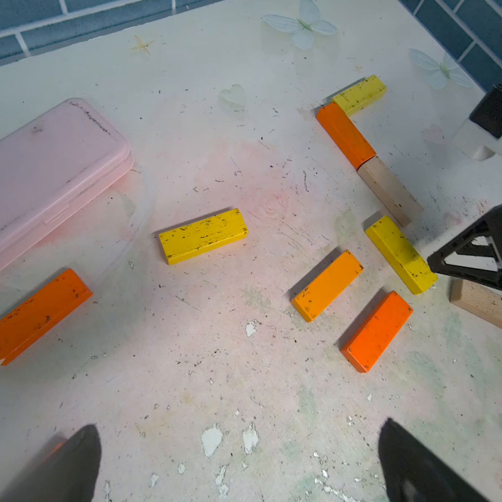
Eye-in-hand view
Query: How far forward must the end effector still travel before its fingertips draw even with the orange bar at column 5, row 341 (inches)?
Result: 4.8 in
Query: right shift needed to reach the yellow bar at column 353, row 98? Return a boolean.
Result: true
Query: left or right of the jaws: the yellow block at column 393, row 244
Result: right
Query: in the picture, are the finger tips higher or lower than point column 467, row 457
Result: higher
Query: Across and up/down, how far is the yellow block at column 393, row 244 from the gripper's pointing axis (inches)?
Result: right by 6.9 in, down by 1.5 in
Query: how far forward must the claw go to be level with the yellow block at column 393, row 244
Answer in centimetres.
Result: 23.7 cm
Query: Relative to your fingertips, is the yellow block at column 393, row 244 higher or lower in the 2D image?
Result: higher
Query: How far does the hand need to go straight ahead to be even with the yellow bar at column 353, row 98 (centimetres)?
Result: 37.5 cm
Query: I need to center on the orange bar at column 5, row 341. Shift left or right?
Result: left
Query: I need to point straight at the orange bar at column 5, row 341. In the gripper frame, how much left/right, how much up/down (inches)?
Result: left by 7.7 in, down by 2.8 in
